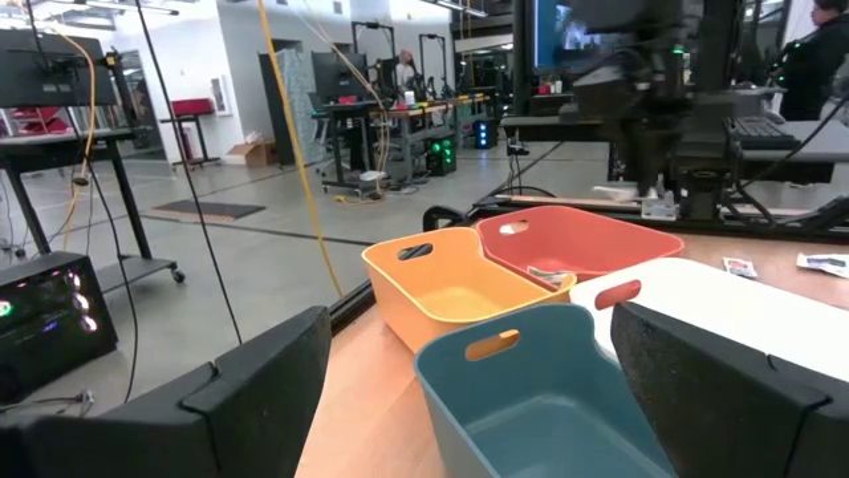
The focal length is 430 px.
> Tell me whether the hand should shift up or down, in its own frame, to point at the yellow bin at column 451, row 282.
Move down.
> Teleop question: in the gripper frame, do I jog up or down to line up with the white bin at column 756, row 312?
The gripper should go down.
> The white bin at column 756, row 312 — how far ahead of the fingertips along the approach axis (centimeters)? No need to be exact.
Approx. 18 centimeters.
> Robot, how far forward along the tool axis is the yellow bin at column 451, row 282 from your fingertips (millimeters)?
400 millimeters or so.
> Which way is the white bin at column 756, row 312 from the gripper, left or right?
From what I can see, right.
